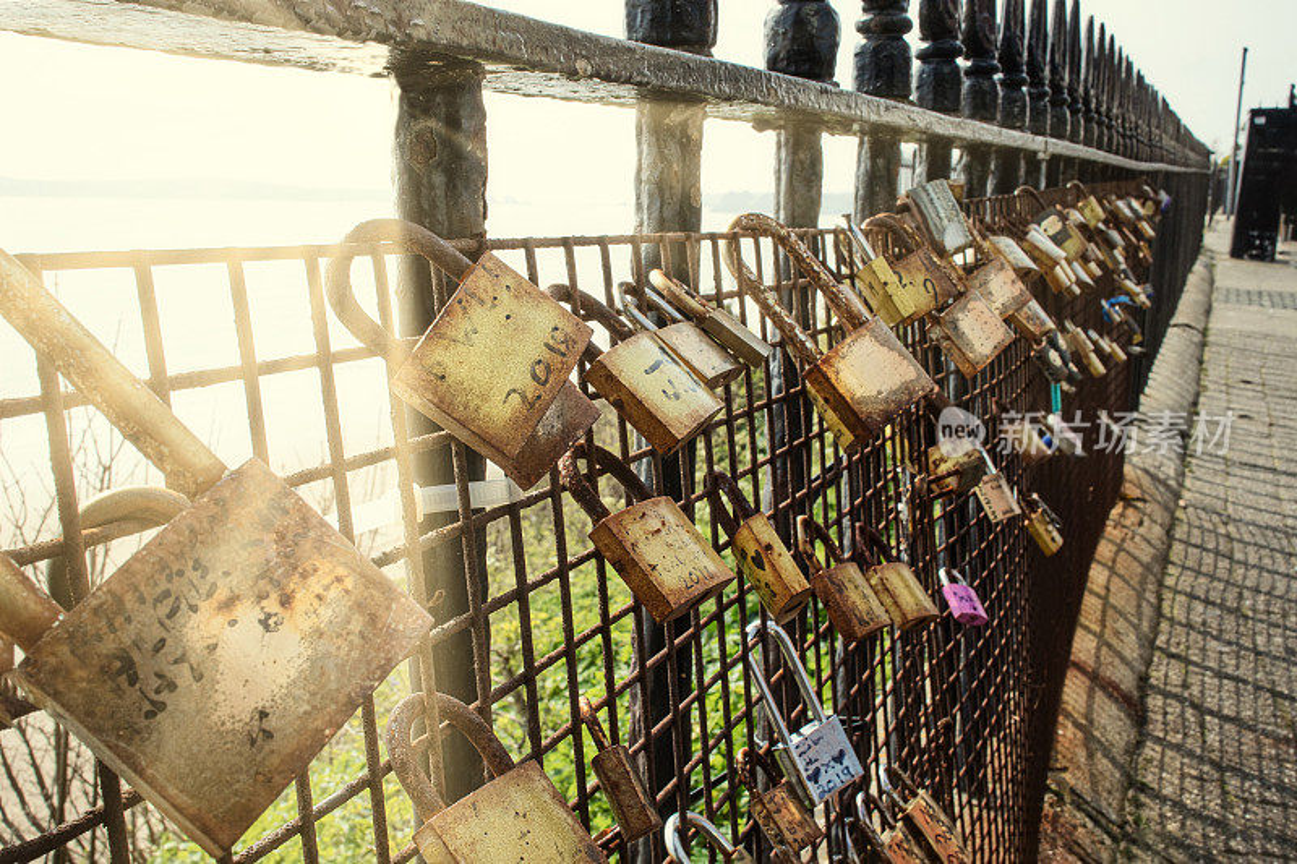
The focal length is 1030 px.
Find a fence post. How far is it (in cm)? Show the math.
Position in the image: (451, 216)
Opposite edges: (425, 60), (451, 799)
Span in pixels = sqrt((451 - 425)^2 + (799 - 60)^2) = 739 px
Physical span: about 23.6 cm
Depth = focal length * physical span / span in pixels = 1030 * 23.6 / 739 = 32.9 cm
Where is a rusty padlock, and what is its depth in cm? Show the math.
Position in the image: (477, 355)
Opposite edges: (351, 232), (571, 443)
Span in pixels = sqrt((571 - 351)^2 + (443 - 232)^2) = 305 px
Physical span: about 8.1 cm
Depth = focal length * physical span / span in pixels = 1030 * 8.1 / 305 = 27.4 cm
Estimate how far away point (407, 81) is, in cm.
32.6
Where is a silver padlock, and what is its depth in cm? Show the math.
Position in the image: (811, 741)
Opposite edges: (757, 621), (832, 793)
Span in pixels = sqrt((832 - 757)^2 + (793 - 621)^2) = 188 px
Physical span: about 7.9 cm
Depth = focal length * physical span / span in pixels = 1030 * 7.9 / 188 = 43.3 cm
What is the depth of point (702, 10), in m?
0.44
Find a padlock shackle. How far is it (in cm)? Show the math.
Position in the image: (409, 245)
Opposite edges: (342, 323), (427, 229)
Span in pixels = sqrt((427 - 342)^2 + (323 - 229)^2) = 127 px
Physical span: about 3.4 cm
Depth = focal length * physical span / span in pixels = 1030 * 3.4 / 127 = 27.6 cm
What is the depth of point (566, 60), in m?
0.35
